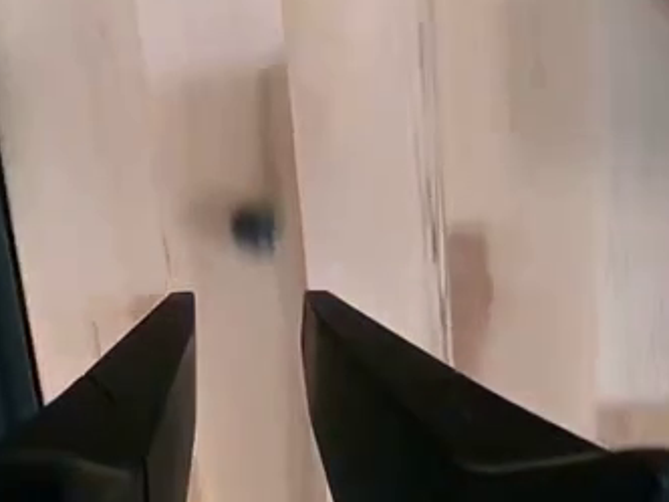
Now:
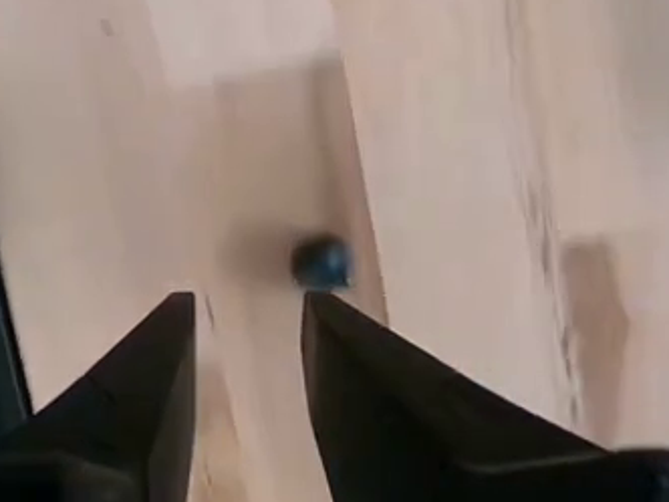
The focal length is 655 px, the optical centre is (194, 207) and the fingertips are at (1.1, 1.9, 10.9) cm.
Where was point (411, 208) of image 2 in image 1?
[331, 188]
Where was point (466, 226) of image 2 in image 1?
[374, 206]
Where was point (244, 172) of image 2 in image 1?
[201, 147]
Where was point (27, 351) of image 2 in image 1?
[23, 261]
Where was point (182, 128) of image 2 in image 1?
[156, 109]
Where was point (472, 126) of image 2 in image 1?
[386, 125]
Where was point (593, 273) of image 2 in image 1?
[471, 251]
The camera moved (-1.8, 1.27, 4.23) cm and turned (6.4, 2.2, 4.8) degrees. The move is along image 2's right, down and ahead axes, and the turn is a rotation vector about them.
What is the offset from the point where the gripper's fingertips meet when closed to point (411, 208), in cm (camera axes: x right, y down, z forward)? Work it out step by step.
Match in image 1: (331, 188)
Lens distortion: small
Without the rotation = (331, 188) rotated by (-6.4, -2.2, -4.8) degrees = (306, 251)
Shift in x = 306 - 411 = -105 px
Pixels from centre = 306 - 194 = 112 px
Depth = (focal length * move right - pixels from centre * move ahead) / shift = (655 * (-1.8) - 112 * 4.23) / (-105) = (-1179 - 473.76) / (-105) = -1652.76 / (-105) = 15.7 cm
Right of the camera = (x - centre x) * depth / focal length = (411 - 194) * 15.7 / 655 = 5.2 cm
Down from the camera = (y - centre y) * depth / focal length = (208 - 207) * 15.7 / 655 = 0.0 cm
Offset = (right, down, depth) - fingertips = (5.2, 0.0, 15.7) - (1.1, 1.9, 10.9) = (4.1, -1.9, 4.8) cm
Between the fingers? no
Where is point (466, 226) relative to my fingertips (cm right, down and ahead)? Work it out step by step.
Match in image 1: (374, 206)
Lens distortion: small
Without the rotation = (374, 206) rotated by (-6.4, -2.2, -4.8) degrees = (350, 265)
Shift in x = 350 - 466 = -116 px
Pixels from centre = 350 - 194 = 156 px
Depth = (focal length * move right - pixels from centre * move ahead) / shift = (655 * (-1.8) - 156 * 4.23) / (-116) = (-1179 - 659.88) / (-116) = -1838.88 / (-116) = 15.9 cm
Right of the camera = (x - centre x) * depth / focal length = (466 - 194) * 15.9 / 655 = 6.6 cm
Down from the camera = (y - centre y) * depth / focal length = (226 - 207) * 15.9 / 655 = 0.5 cm
Offset = (right, down, depth) - fingertips = (6.6, 0.5, 15.9) - (1.1, 1.9, 10.9) = (5.5, -1.4, 5.0) cm
Between the fingers? no
